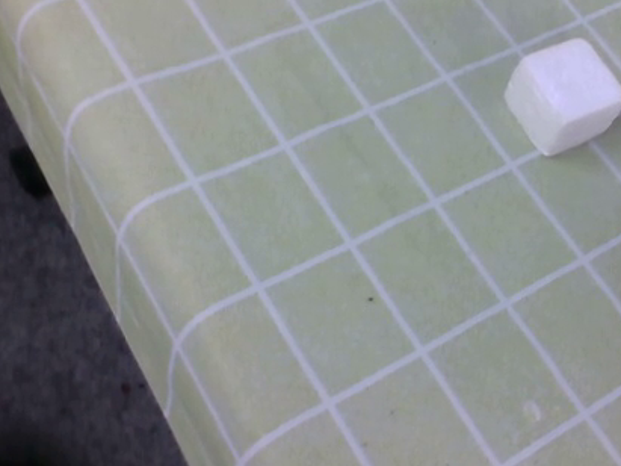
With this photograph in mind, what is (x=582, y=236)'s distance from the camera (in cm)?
36.6

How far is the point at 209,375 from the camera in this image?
12.56 inches

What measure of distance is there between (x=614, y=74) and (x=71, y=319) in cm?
64.1

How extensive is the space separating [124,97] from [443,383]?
164mm

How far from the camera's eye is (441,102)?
38.6cm

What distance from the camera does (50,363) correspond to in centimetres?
86.6

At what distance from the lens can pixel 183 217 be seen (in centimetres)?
34.0

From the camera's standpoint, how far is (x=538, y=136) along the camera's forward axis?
0.378 meters

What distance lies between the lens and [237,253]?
33.7 centimetres

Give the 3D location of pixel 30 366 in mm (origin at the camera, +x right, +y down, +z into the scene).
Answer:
(-255, 123, 862)

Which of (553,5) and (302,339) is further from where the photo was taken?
(553,5)

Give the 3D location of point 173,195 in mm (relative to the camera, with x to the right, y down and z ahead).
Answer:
(-51, -14, 344)

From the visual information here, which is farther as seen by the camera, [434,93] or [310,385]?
[434,93]

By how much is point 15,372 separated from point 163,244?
578 millimetres

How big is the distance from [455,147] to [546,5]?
100mm

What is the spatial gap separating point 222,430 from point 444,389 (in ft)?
0.260

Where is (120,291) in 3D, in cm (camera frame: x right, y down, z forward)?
(-7.6, 2.3, 37.3)

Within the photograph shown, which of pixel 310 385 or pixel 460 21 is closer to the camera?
pixel 310 385

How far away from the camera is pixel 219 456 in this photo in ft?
1.064

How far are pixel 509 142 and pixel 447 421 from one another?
0.416 ft

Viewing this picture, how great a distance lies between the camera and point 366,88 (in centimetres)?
38.3
